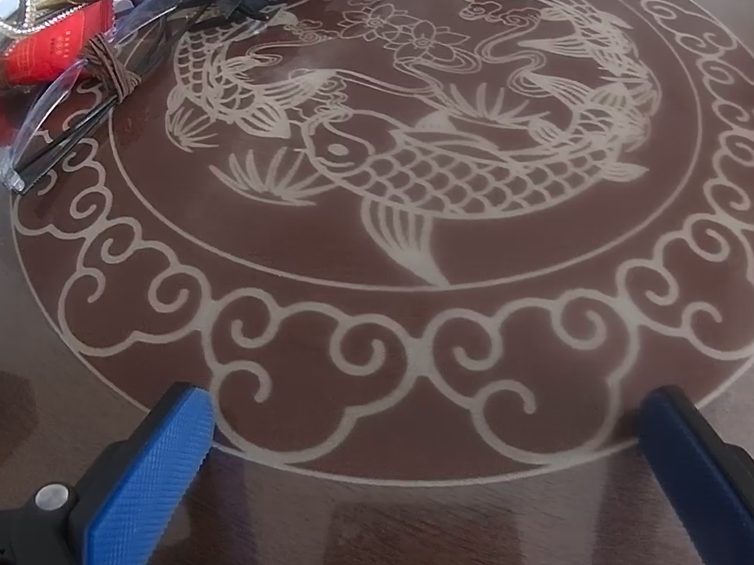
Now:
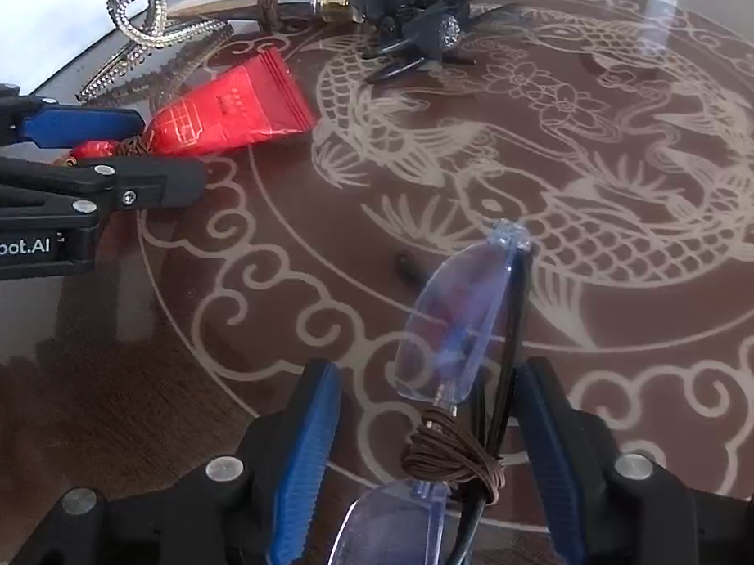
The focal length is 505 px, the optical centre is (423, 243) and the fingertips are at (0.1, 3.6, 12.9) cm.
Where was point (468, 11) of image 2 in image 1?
out of view
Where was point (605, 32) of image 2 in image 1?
out of view
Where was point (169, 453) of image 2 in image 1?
[44, 430]
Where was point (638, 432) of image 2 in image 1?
[500, 371]
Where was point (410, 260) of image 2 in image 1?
[255, 215]
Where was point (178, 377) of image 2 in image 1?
[47, 359]
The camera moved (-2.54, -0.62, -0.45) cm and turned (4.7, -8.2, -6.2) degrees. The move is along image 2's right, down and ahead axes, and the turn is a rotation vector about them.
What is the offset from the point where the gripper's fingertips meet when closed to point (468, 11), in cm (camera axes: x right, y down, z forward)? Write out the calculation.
In image 1: out of view, so can't triangulate
Depth by eye ≈ 24.2 cm
Right of the camera ≈ 2.4 cm
Down from the camera ≈ -12.1 cm
From the fingertips = (right, down, depth) − fingertips = (2.4, -12.1, 24.2) − (0.1, 3.6, 12.9) = (2.3, -15.7, 11.3) cm
Would closing now pinch that exact spot? no
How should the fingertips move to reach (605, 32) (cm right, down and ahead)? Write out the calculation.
In image 1: out of view, so can't triangulate
Depth by eye ≈ 25.6 cm
Right of the camera ≈ 10.4 cm
Down from the camera ≈ -12.0 cm
From the fingertips = (right, down, depth) − fingertips = (10.4, -12.0, 25.6) − (0.1, 3.6, 12.9) = (10.3, -15.6, 12.7) cm
Would closing now pinch that exact spot? no
